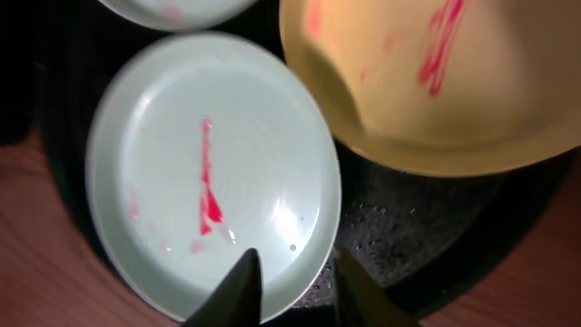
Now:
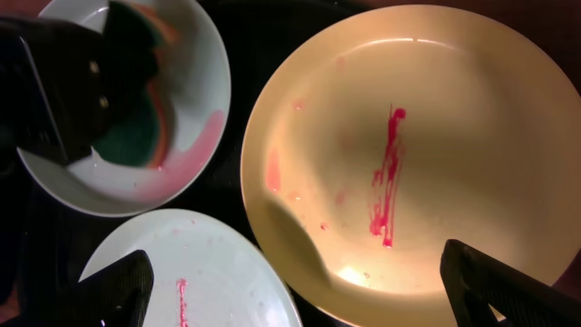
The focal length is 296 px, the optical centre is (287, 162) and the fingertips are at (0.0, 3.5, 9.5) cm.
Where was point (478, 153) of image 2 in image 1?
out of view
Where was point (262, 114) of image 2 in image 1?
out of view
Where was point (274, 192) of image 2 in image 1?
[314, 35]
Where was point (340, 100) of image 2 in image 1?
out of view
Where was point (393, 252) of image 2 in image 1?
[439, 100]
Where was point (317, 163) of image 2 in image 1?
[367, 3]
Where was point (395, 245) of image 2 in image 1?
[442, 93]
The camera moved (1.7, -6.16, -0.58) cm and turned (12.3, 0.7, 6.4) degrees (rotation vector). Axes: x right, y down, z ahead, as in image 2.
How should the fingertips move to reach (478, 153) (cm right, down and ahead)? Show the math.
Match in image 1: out of view, so can't triangulate
Depth ≈ 16.4 cm
Right of the camera = (x − centre x) × depth ÷ focal length = (478 − 287) × 16.4 ÷ 296 = 10.6 cm
Down from the camera = (y − centre y) × depth ÷ focal length = (153 − 162) × 16.4 ÷ 296 = -0.5 cm
Offset = (right, down, depth) − fingertips = (10.6, -0.5, 16.4) − (0.0, 3.5, 9.5) = (10.6, -4.0, 6.9) cm
Would closing now pinch that exact spot? no
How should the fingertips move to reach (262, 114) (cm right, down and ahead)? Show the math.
Match in image 1: out of view, so can't triangulate
Depth ≈ 20.3 cm
Right of the camera = (x − centre x) × depth ÷ focal length = (262 − 287) × 20.3 ÷ 296 = -1.7 cm
Down from the camera = (y − centre y) × depth ÷ focal length = (114 − 162) × 20.3 ÷ 296 = -3.3 cm
Offset = (right, down, depth) − fingertips = (-1.7, -3.3, 20.3) − (0.0, 3.5, 9.5) = (-1.7, -6.8, 10.8) cm
Would closing now pinch that exact spot? no
